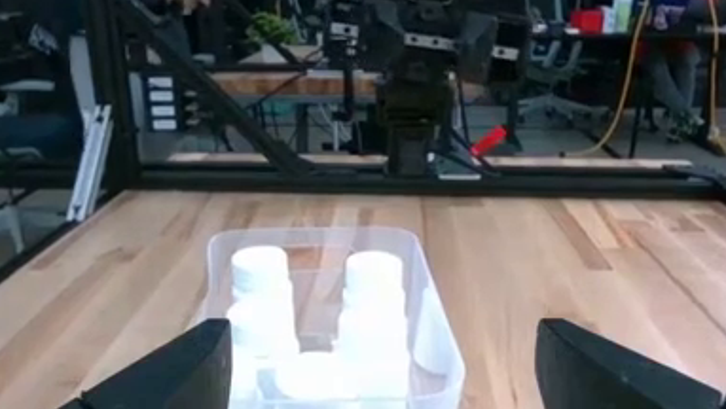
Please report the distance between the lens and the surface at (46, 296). 49.2cm
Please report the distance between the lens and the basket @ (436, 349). 30.0cm
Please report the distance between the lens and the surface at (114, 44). 70.1cm
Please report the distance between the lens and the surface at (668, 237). 61.9cm
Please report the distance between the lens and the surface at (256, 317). 28.4cm
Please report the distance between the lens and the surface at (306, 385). 25.8cm
